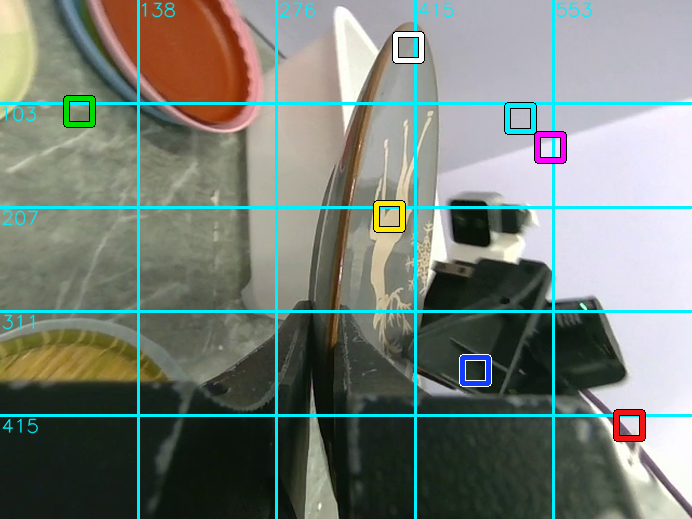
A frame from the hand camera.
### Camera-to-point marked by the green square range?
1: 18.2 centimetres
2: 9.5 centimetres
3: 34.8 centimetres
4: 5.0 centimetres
3

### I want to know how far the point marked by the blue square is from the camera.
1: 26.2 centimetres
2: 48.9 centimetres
1

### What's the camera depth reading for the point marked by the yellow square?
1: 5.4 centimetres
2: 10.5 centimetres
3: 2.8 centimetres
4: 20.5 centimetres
4

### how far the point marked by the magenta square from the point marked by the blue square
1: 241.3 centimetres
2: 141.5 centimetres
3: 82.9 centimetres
3

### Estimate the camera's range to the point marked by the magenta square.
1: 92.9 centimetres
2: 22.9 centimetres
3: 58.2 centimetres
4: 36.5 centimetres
1

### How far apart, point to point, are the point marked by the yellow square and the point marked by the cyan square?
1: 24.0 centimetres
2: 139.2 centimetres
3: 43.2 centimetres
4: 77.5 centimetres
4

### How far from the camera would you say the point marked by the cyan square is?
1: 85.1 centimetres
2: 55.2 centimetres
1

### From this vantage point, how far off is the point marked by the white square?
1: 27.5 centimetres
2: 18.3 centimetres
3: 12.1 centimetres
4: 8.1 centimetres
2

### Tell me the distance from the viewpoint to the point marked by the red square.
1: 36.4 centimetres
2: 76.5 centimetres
2

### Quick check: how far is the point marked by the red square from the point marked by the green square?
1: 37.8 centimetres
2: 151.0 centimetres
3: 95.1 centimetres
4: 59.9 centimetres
3

